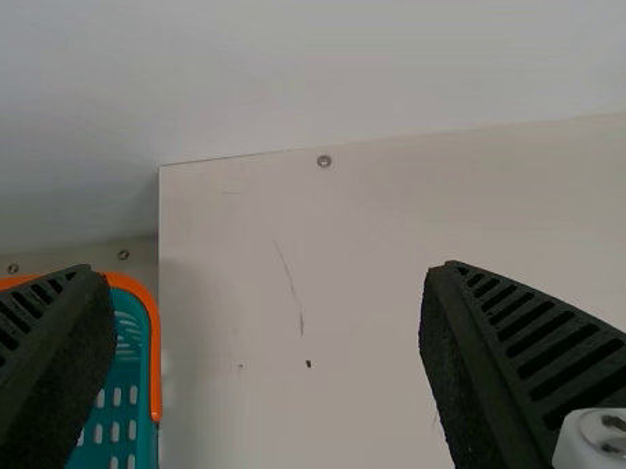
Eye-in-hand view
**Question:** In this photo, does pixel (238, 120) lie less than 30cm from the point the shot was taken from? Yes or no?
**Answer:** no

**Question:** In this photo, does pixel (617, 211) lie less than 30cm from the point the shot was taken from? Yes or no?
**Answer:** no

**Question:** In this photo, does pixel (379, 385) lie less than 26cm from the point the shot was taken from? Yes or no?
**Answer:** no

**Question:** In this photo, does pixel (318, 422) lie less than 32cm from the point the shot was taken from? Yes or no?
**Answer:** no

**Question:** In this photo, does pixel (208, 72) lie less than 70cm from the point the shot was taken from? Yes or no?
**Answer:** yes

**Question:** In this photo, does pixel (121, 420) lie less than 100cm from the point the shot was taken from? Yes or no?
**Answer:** yes

